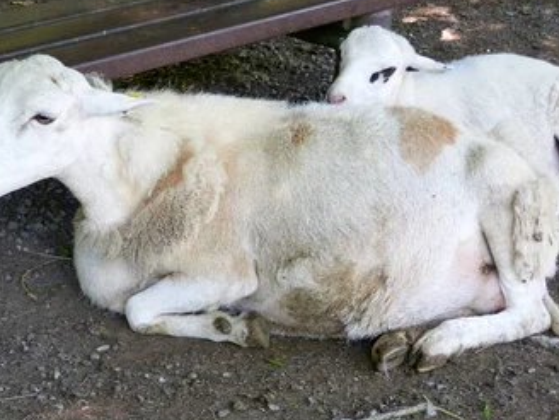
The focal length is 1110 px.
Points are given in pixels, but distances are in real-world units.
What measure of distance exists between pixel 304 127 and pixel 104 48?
803mm

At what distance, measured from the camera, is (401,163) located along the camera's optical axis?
410 centimetres

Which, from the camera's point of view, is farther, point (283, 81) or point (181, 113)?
point (283, 81)

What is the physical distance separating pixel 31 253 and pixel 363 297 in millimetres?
1424

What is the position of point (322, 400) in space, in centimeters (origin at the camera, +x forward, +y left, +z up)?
(379, -15, -65)

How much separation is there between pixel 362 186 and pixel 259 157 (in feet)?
1.29

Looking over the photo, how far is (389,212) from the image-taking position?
4.05 m

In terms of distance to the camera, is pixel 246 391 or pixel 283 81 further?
pixel 283 81

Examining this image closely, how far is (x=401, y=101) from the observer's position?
4827 mm

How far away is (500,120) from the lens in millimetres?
4986

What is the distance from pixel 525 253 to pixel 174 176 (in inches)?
51.2

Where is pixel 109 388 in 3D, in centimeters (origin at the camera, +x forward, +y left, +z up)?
(378, 59, -62)

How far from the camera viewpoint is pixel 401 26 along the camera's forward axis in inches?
282

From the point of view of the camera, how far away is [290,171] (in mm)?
4092

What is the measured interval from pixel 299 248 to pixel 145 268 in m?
0.57

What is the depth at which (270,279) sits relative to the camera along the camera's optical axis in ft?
13.4

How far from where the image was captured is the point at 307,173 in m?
4.08

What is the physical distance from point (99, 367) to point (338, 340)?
902mm

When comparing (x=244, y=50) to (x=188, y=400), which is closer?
(x=188, y=400)

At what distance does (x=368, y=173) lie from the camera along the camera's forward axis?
13.4ft

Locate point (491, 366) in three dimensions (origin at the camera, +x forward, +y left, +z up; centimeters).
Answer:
(402, -76, -56)
